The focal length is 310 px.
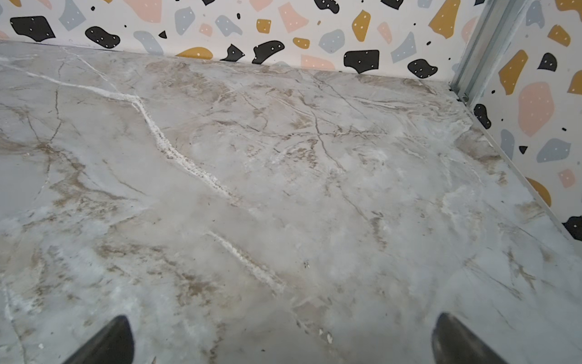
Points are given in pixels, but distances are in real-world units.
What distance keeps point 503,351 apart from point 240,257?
6.85 inches

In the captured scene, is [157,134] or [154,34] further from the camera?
[154,34]

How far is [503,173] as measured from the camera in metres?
0.319

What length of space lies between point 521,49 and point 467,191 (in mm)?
243

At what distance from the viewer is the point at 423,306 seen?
0.213m

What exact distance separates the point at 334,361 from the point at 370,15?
0.416 m

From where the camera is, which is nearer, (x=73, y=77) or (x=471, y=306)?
(x=471, y=306)

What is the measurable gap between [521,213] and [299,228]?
0.673ft

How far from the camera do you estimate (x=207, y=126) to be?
1.052ft

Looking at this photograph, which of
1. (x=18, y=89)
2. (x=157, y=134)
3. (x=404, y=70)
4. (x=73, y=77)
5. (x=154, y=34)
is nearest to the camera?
(x=157, y=134)

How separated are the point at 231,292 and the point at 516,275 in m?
0.210

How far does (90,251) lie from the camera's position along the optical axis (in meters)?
0.211

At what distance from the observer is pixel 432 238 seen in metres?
0.253

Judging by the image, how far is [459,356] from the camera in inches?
3.38

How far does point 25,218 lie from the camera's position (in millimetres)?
221

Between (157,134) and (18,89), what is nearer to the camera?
(157,134)

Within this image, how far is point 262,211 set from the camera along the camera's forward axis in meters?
0.251

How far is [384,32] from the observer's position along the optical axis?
44.8 cm

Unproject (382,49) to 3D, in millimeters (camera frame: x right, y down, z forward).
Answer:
(141, -193, 464)

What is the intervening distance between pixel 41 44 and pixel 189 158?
0.324 meters

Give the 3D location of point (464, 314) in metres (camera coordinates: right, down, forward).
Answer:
(0.114, 0.081, 0.212)

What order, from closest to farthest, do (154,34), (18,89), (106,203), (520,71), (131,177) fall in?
(106,203), (131,177), (18,89), (520,71), (154,34)

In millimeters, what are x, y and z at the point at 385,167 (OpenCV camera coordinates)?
(93, -15, 306)
